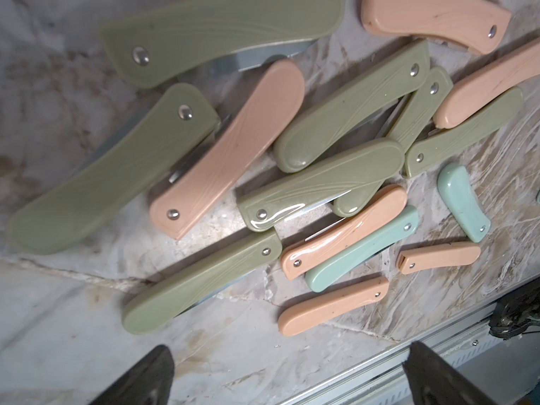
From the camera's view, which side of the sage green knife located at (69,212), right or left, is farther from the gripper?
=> left
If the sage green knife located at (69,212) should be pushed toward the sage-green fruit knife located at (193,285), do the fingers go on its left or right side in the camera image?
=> left
